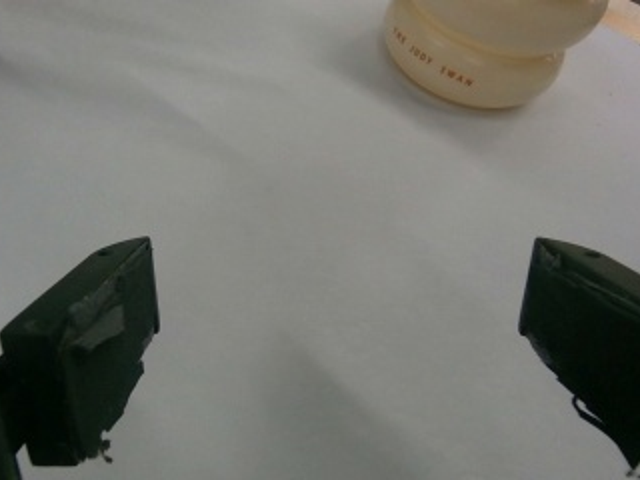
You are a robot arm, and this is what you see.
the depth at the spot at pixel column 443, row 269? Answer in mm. Close to 180 mm.
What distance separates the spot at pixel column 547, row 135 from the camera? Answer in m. About 0.246 m.
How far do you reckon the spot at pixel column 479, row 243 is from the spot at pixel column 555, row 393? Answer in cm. Around 6.5 cm.
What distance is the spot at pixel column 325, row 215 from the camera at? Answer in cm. 18.4 cm, roughly.
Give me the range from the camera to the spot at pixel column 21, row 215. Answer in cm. It's roughly 15.6 cm from the lens.
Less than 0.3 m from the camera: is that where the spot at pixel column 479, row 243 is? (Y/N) Y
